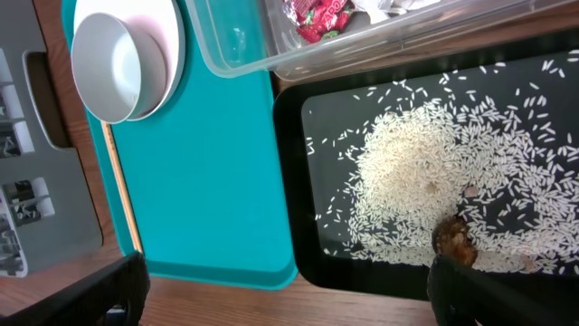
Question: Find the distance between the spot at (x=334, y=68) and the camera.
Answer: About 10.5 in.

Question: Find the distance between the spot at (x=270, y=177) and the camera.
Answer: About 12.7 in.

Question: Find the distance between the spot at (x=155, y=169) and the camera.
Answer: About 15.7 in.

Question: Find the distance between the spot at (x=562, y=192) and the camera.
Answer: About 8.4 in.

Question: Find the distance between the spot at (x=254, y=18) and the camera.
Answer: About 10.9 in.

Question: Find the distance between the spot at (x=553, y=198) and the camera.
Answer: About 8.5 in.

